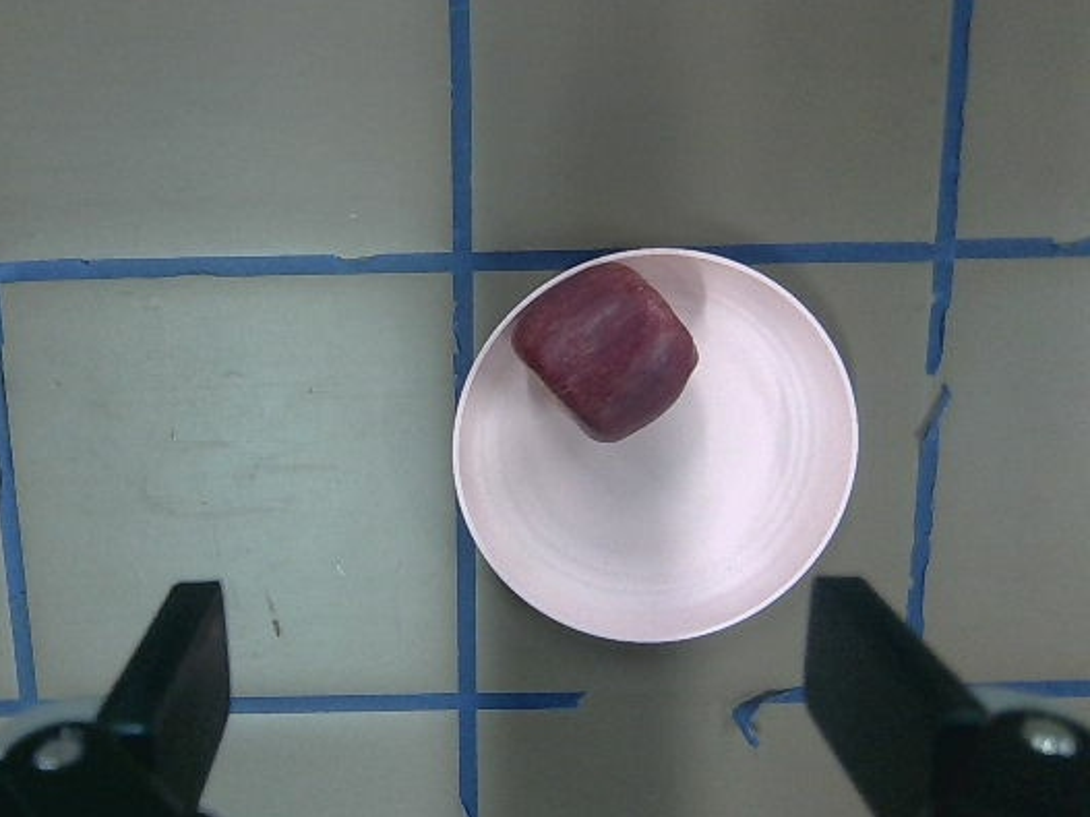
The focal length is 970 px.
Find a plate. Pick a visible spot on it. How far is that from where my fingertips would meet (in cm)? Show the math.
Where the fingertips would meet: at (514, 605), depth ≈ 15.9 cm
Plate: at (664, 534), depth ≈ 50.1 cm
Forward = object depth − fingertip depth = 50.1 − 15.9 = 34.2 cm
Right of the fingertips ≈ 10.2 cm
Down from the fingertips ≈ 4.6 cm
Distance = √(forward² + right² + down²) = √(34.2² + 10.2² + 4.6²) = 36.0 cm
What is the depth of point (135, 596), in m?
0.514
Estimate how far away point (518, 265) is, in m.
0.481
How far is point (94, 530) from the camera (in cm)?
50.7
